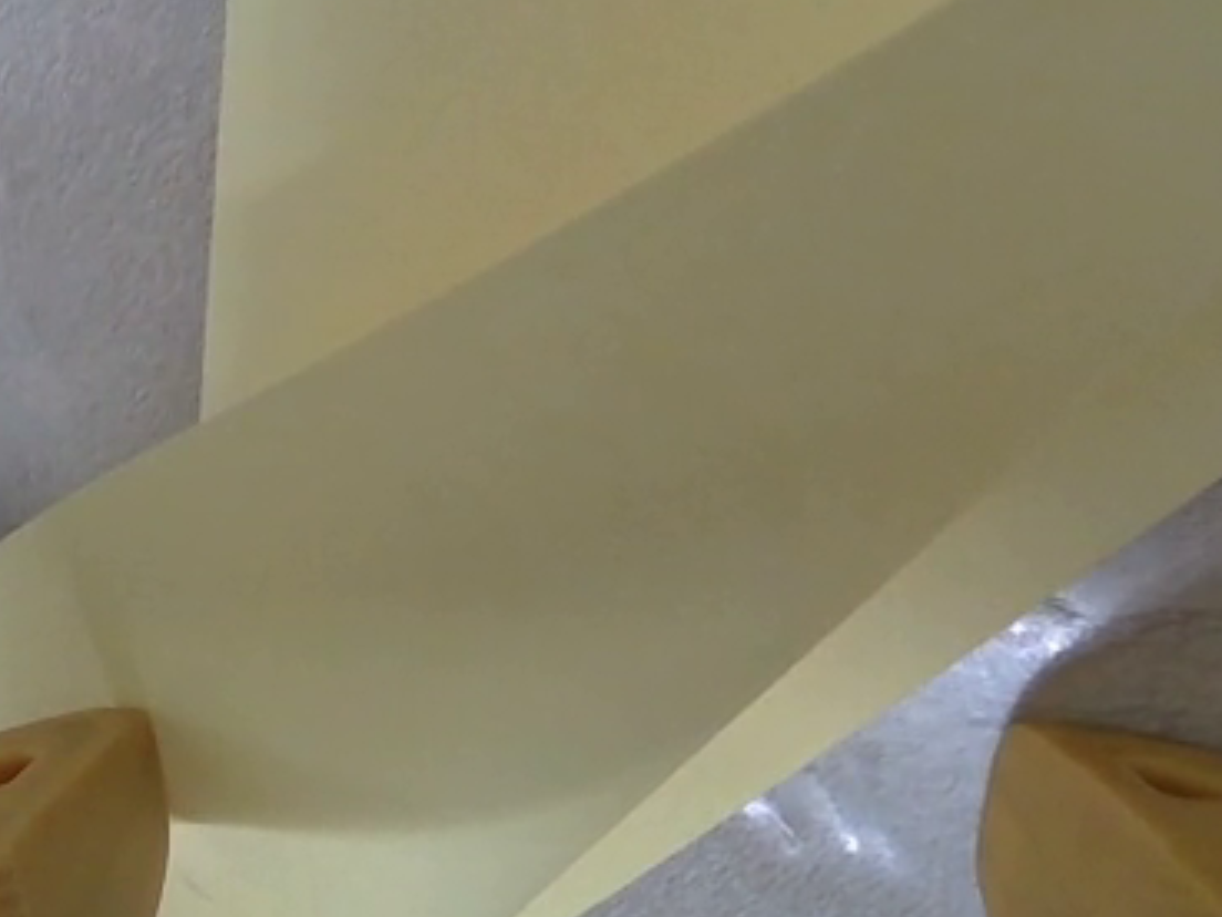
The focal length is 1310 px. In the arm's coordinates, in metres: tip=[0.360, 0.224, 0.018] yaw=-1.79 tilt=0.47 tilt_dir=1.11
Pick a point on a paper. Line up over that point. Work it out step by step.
Paper: pixel (622, 171)
Spot straight below the gripper: (598, 757)
Error right in the picture ≈ -0.001 m
Error up in the picture ≈ 0.043 m
Picture right, in the arm's axes = (cos(yaw), sin(yaw)) = (cos(-1.79), sin(-1.79)) = (-0.217, -0.976)
Picture up, in the arm's axes = (-sin(yaw), cos(yaw)) = (0.976, -0.217)
Move = error right × picture right + error up × picture up = -0.001 × (-0.217, -0.976) + 0.043 × (0.976, -0.217) = (0.042, -0.008) m
Target = tip + move = (0.360, 0.224) + (0.042, -0.008) = (0.402, 0.216) m
Length of the move = √(0.042² + (-0.008)²) = 0.043 m
Lined up before moving (within 0.02 m)? 0.043 ≥ 0.02, so no
